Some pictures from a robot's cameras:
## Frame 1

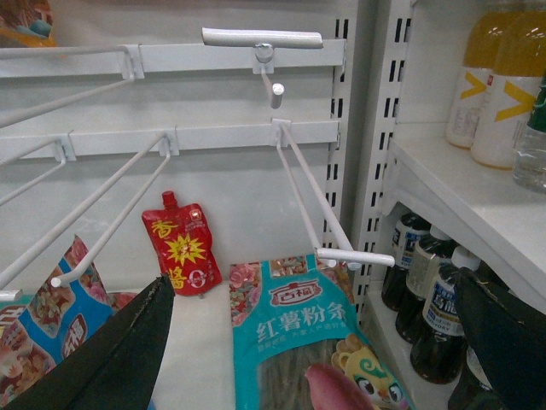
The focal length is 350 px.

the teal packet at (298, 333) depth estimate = 44.0 centimetres
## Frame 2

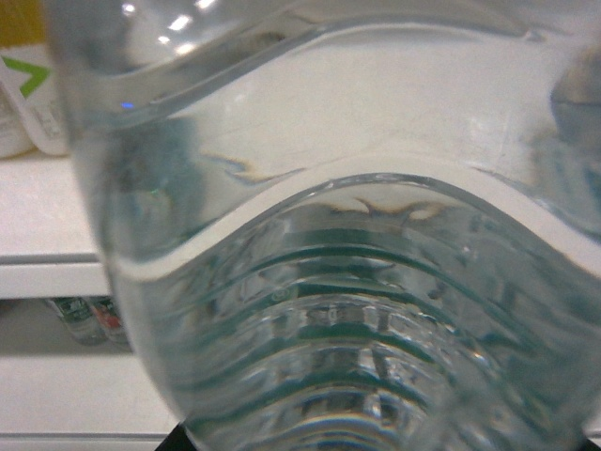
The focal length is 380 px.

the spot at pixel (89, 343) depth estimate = 54.6 centimetres
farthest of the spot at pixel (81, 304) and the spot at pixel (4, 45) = The spot at pixel (81, 304)
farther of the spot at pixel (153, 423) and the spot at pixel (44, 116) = The spot at pixel (153, 423)
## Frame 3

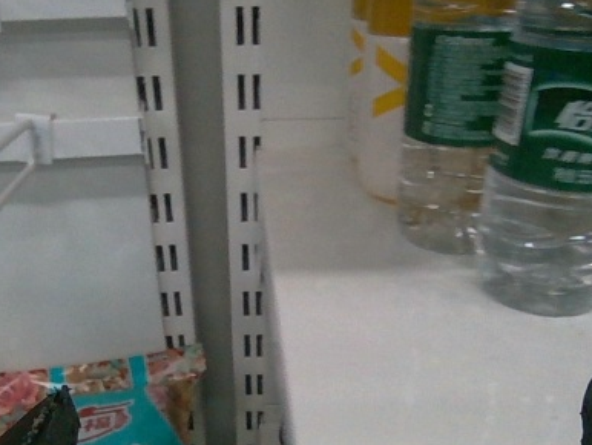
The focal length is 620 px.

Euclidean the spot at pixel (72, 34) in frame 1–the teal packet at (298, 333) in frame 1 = 44.5 centimetres
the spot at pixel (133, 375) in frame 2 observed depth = 51.5 centimetres
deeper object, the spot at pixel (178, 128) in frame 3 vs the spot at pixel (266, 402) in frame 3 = The spot at pixel (266, 402) in frame 3
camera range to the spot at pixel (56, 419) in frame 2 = 47.7 centimetres
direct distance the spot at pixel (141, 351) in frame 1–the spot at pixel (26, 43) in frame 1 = 41.6 centimetres
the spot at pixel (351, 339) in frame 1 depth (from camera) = 42.7 centimetres
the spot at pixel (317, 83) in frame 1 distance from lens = 45.6 centimetres
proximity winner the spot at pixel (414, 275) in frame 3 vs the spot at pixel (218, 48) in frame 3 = The spot at pixel (414, 275) in frame 3
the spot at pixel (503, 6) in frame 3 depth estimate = 28.6 centimetres
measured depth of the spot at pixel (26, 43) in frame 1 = 35.3 centimetres
